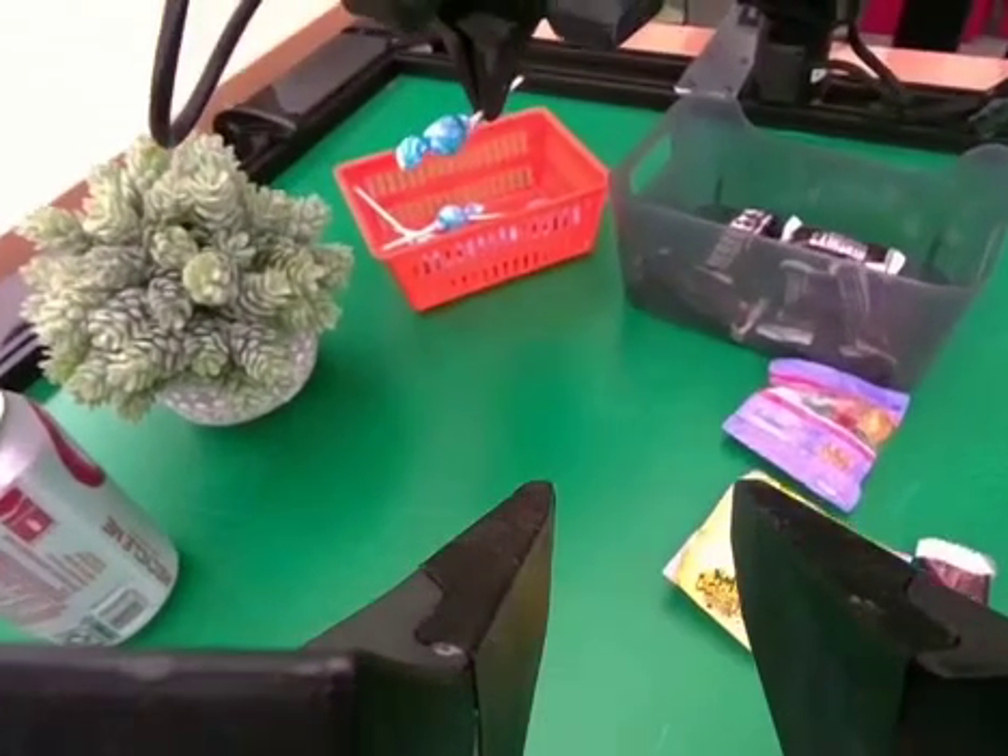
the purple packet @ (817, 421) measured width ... 2.5 in
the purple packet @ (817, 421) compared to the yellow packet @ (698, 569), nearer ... the yellow packet
